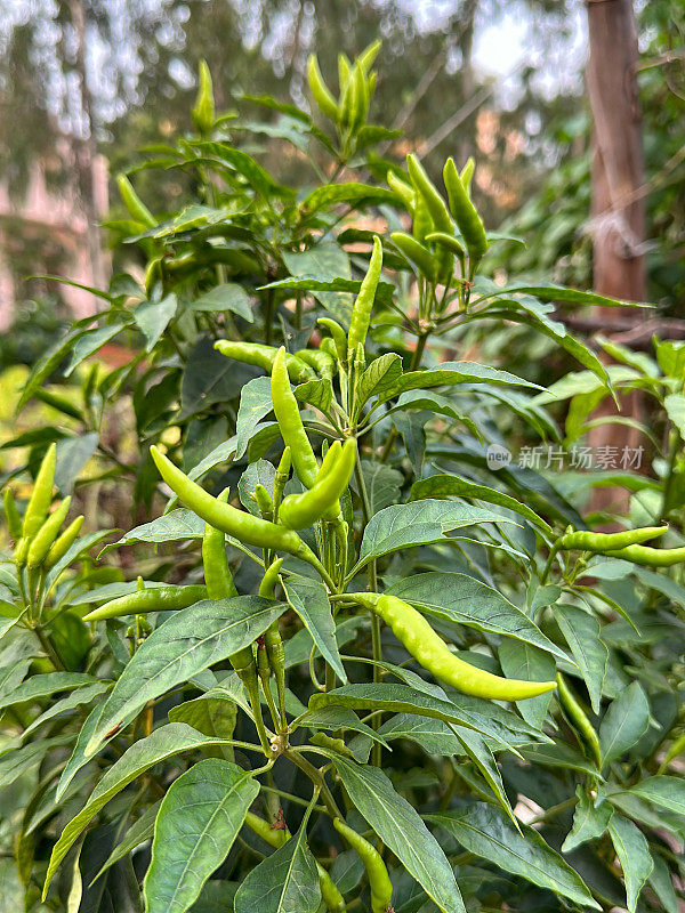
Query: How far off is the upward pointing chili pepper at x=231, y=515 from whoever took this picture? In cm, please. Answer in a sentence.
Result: The camera sees the upward pointing chili pepper at x=231, y=515 at a depth of 26.5cm.
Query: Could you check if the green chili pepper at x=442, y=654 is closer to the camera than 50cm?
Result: yes
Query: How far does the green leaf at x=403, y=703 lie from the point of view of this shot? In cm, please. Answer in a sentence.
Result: Measured from the camera, the green leaf at x=403, y=703 is 28.9cm away.
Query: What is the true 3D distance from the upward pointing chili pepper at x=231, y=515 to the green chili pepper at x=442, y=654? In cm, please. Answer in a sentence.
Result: The real-world distance between the upward pointing chili pepper at x=231, y=515 and the green chili pepper at x=442, y=654 is approximately 7.0cm.
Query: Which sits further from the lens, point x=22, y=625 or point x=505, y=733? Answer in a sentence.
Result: Of point x=505, y=733 and point x=22, y=625, the more remote from the camera is point x=22, y=625.
